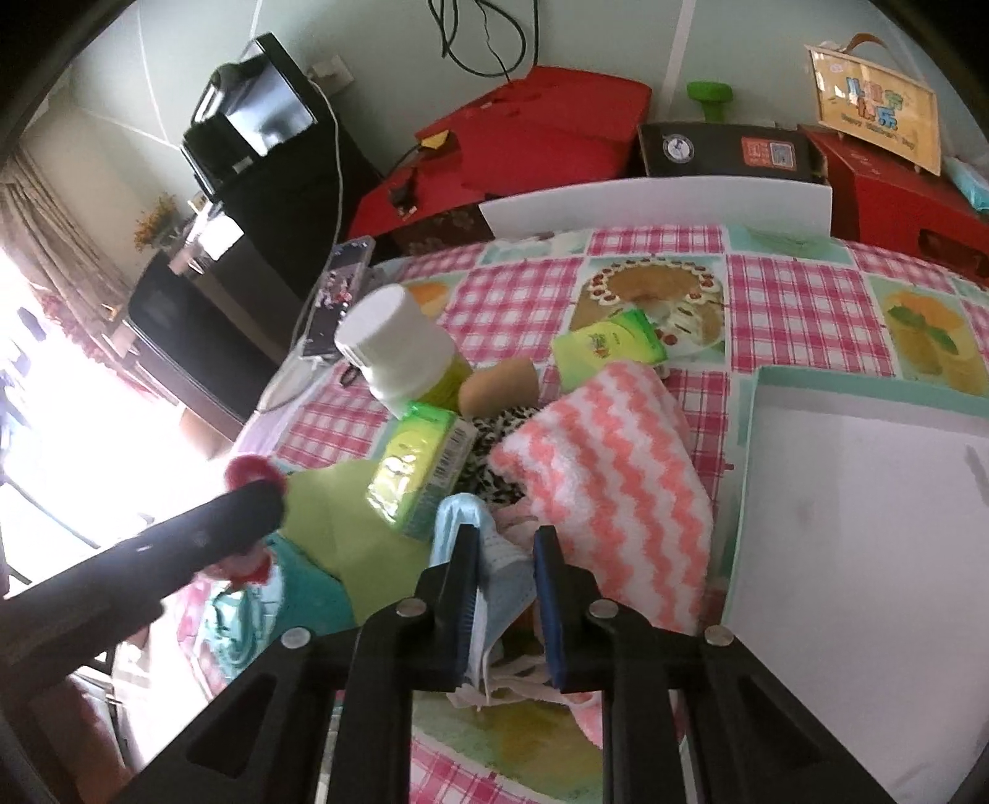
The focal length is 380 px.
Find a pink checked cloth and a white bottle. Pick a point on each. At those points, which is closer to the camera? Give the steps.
Pink checked cloth: pixel (602, 467), depth: about 14.9 cm
White bottle: pixel (407, 359), depth: about 19.6 cm
Depths: 14.9 < 19.6
Answer: pink checked cloth
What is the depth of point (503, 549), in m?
0.118
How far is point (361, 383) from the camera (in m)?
0.346
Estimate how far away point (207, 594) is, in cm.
27.7
